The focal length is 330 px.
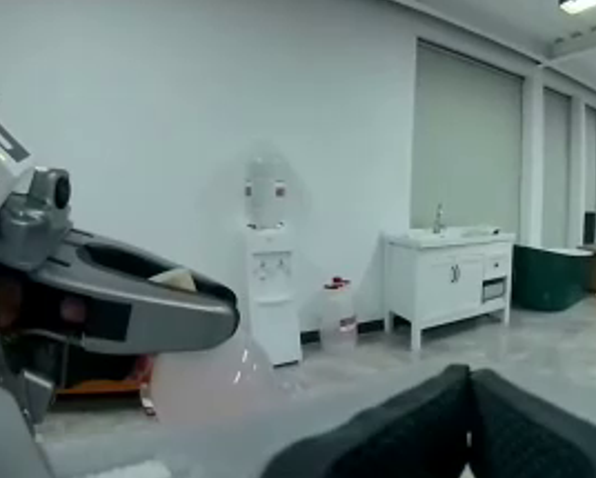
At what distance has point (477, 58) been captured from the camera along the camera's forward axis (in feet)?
9.056

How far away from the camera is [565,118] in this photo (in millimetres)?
3296

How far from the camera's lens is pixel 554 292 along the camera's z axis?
8.313 ft

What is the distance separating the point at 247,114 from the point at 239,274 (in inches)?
42.49

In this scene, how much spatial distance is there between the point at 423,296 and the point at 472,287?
47.5 cm

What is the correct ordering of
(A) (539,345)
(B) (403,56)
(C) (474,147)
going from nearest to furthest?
(A) (539,345), (B) (403,56), (C) (474,147)

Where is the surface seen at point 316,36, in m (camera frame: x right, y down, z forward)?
(0.037, -1.505, 2.375)

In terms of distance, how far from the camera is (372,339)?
2.632 m

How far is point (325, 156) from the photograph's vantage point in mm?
2514

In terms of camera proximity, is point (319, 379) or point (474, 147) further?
point (474, 147)

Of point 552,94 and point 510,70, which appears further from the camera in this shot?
point 552,94

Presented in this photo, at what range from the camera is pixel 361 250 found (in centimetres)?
266.6

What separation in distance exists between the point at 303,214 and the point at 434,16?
85.13 inches

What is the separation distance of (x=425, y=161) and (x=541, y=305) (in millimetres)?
1856

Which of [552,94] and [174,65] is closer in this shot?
[174,65]

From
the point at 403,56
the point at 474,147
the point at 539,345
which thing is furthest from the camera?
the point at 474,147

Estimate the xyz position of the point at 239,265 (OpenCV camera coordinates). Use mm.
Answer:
(-402, 181, 2490)

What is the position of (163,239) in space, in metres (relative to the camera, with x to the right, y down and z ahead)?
(-0.875, 0.010, 2.371)

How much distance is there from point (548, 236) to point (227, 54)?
4.057 m

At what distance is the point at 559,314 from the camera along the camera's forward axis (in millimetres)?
2517

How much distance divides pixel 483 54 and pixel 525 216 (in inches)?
75.93

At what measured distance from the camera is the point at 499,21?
2.451 metres

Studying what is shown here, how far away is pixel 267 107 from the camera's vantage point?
238.5 centimetres
